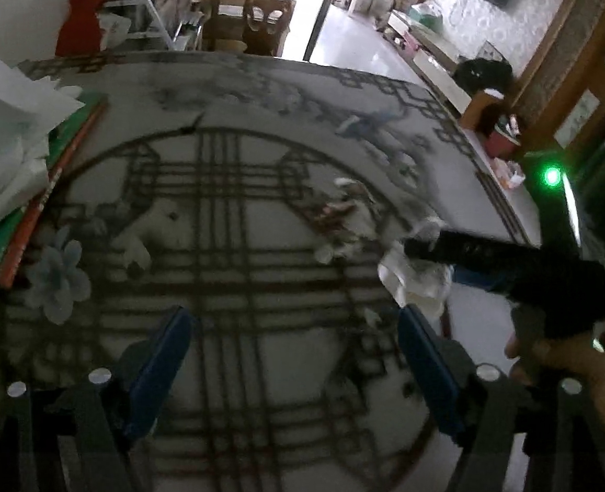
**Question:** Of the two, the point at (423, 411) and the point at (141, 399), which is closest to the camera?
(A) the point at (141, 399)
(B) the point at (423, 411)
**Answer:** A

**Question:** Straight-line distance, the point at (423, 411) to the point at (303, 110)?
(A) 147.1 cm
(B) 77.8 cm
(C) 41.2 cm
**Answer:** C

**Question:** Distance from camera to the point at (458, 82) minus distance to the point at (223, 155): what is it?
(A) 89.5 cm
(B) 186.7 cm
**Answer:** B

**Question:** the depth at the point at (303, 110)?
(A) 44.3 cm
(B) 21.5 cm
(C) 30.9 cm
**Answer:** A

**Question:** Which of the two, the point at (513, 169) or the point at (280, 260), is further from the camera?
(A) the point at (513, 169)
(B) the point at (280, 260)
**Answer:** A

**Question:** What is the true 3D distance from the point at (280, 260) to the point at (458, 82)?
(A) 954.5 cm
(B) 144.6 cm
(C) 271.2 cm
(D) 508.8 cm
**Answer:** C

